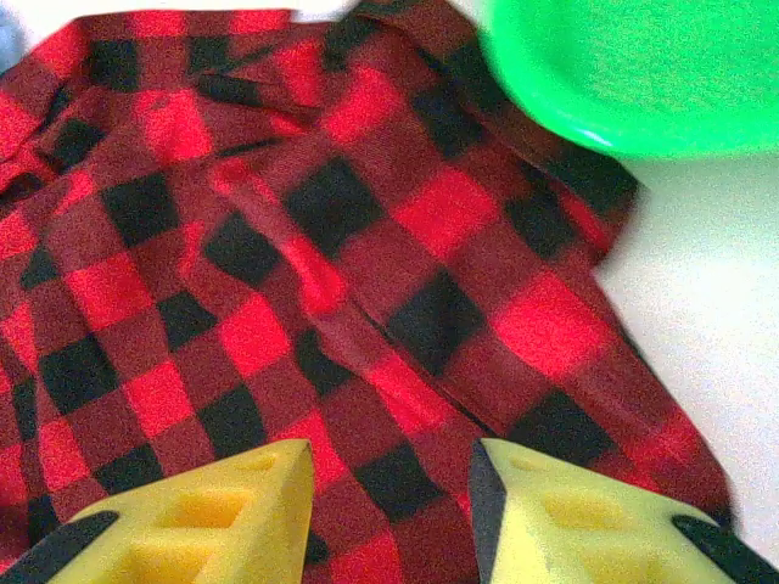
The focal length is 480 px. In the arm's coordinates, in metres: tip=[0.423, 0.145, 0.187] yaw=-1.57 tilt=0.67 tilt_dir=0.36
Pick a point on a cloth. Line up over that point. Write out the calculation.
Cloth: pixel (280, 228)
Where the gripper would land: (472, 407)
Error right in the picture ≈ -0.093 m
Error up in the picture ≈ 0.090 m
Picture right, in the arm's axes = (cos(yaw), sin(yaw)) = (cos(-1.57), sin(-1.57)) = (0.001, -1.000)
Picture up, in the arm's axes = (-sin(yaw), cos(yaw)) = (1.000, 0.001)
Move = error right × picture right + error up × picture up = -0.093 × (0.001, -1.000) + 0.090 × (1.000, 0.001) = (0.090, 0.093) m
New position = tip + move = (0.423, 0.145) + (0.090, 0.093) = (0.513, 0.238) m
Length of the move = √(0.090² + 0.093²) = 0.129 m
Already lined up (within 0.02 m)? 0.129 ≥ 0.02, so no
